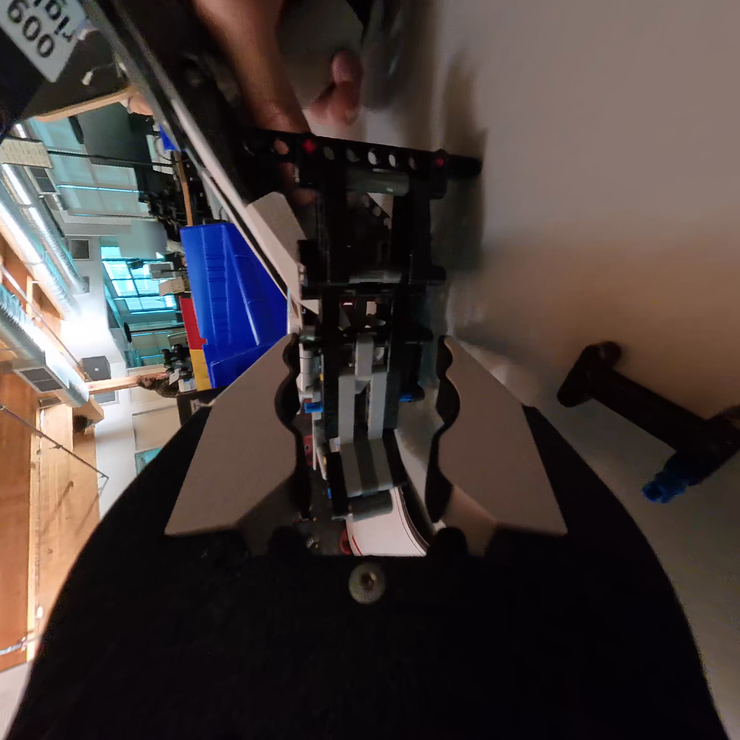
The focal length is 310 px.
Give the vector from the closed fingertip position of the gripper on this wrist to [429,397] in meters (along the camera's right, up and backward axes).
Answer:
(0.034, -0.030, -0.026)

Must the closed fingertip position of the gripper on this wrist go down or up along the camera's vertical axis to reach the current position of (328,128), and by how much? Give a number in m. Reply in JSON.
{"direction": "up", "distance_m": 0.158}

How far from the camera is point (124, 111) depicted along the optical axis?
3.13 metres

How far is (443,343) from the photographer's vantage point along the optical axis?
0.12 m

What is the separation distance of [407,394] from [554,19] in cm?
14.2

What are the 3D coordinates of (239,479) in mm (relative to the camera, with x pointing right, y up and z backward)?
(-30, -25, -71)

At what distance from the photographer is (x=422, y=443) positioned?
19.4 cm

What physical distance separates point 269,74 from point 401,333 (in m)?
0.11

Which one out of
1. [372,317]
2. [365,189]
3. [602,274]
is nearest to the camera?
[602,274]

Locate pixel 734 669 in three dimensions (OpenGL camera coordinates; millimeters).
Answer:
(99, -82, -85)

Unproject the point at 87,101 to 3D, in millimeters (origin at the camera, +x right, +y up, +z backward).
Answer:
(-612, 581, -672)

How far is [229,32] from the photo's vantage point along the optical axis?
10.4cm

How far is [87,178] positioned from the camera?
495.2 cm

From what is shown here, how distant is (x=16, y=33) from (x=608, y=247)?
217 millimetres

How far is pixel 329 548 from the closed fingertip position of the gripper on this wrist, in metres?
0.23

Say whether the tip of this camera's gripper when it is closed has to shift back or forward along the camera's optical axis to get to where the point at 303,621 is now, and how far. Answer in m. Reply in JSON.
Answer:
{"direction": "back", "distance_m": 0.107}

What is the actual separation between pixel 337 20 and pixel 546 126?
111mm

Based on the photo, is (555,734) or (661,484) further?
(661,484)

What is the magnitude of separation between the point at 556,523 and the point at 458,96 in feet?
0.52

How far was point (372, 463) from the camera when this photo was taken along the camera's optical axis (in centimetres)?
15.5

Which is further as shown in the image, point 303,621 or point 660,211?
point 660,211

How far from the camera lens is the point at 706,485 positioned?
8.3cm

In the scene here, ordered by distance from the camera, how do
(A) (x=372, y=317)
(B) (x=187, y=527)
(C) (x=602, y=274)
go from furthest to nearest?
1. (A) (x=372, y=317)
2. (C) (x=602, y=274)
3. (B) (x=187, y=527)

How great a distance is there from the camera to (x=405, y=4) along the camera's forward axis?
14.2 centimetres

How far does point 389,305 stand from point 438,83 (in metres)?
0.10

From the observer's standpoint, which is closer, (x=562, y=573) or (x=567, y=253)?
(x=562, y=573)

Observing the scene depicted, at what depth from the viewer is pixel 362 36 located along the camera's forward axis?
148mm
